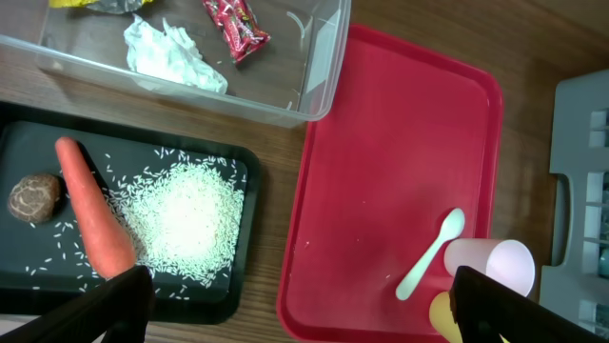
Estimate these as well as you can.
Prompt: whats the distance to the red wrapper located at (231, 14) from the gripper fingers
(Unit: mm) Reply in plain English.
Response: Straight-line range from the fingertips to the red wrapper located at (231, 14): 342 mm.

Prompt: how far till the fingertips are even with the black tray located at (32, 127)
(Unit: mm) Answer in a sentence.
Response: Ignoring sideways offset, the black tray located at (32, 127) is ahead of the fingertips along the gripper's axis by 229 mm.

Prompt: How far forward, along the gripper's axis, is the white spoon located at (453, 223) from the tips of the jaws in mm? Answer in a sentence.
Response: Ignoring sideways offset, the white spoon located at (453, 223) is ahead of the fingertips along the gripper's axis by 290 mm.

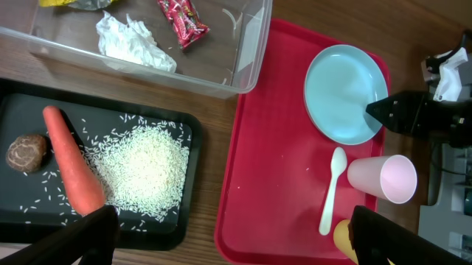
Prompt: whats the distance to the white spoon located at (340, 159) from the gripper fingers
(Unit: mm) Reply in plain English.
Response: Straight-line range from the fingertips to the white spoon located at (340, 159): 391 mm.

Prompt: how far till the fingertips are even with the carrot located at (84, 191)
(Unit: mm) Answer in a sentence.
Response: Ignoring sideways offset, the carrot located at (84, 191) is ahead of the fingertips along the gripper's axis by 160 mm.

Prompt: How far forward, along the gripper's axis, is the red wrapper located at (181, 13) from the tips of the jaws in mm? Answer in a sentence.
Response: Ignoring sideways offset, the red wrapper located at (181, 13) is ahead of the fingertips along the gripper's axis by 321 mm.

